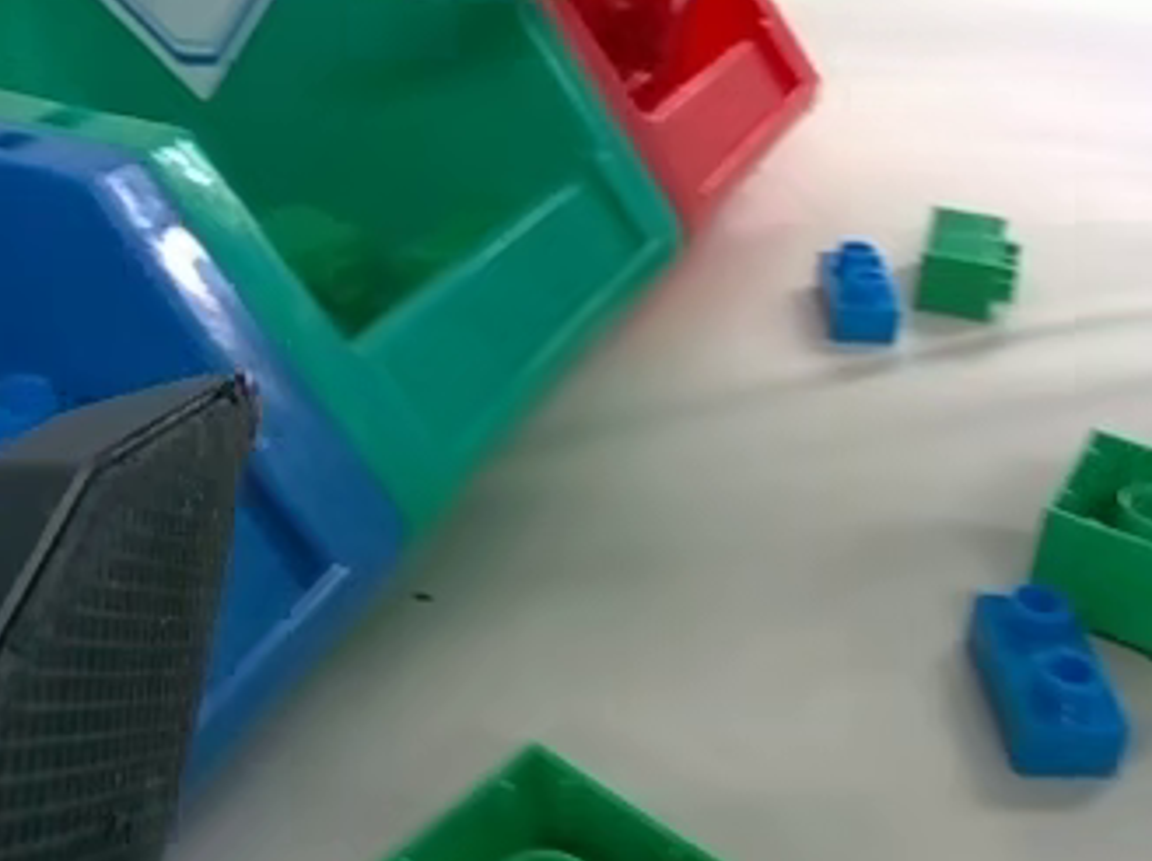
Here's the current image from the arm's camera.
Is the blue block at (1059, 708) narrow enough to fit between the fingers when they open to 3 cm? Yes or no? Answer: Yes
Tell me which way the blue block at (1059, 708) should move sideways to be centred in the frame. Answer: left
